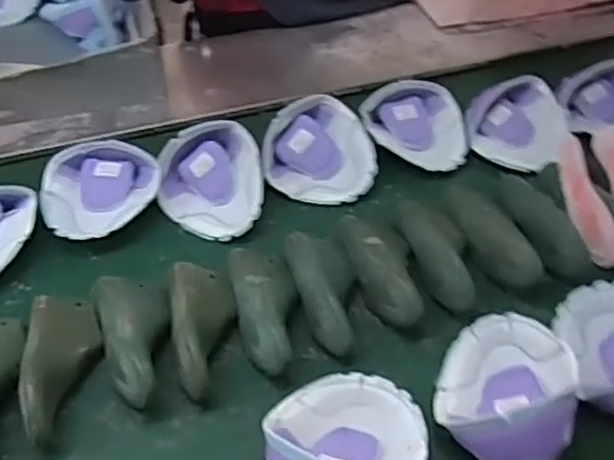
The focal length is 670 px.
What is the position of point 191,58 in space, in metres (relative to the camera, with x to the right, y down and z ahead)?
(-0.239, -0.357, 1.382)

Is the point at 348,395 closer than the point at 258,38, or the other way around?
the point at 348,395

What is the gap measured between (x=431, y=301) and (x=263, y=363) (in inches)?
9.05

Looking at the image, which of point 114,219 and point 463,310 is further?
point 114,219

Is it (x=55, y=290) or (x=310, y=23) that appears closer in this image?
(x=55, y=290)

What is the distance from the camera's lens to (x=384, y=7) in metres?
1.366

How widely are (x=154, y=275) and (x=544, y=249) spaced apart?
529mm

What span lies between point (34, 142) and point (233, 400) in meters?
0.567

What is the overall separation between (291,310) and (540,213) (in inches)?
14.50

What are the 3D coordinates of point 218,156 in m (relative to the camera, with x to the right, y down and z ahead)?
(-0.128, -0.106, 0.961)

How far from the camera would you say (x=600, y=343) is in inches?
30.87

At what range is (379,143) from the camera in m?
1.013

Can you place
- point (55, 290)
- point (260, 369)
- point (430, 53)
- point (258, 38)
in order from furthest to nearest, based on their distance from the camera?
point (258, 38) → point (430, 53) → point (55, 290) → point (260, 369)

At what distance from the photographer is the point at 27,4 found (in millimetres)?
1303

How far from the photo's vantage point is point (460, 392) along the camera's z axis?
74.5cm

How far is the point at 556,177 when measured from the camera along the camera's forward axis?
96.9 cm

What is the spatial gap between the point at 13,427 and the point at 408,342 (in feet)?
1.477

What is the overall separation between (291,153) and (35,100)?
0.414m

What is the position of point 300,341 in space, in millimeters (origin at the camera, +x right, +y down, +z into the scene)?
(-8, 133, 804)

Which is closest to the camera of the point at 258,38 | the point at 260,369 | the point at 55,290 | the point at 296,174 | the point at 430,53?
the point at 260,369

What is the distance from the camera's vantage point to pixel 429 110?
109.0 cm

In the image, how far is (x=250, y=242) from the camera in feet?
3.022

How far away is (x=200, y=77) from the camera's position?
140.5cm
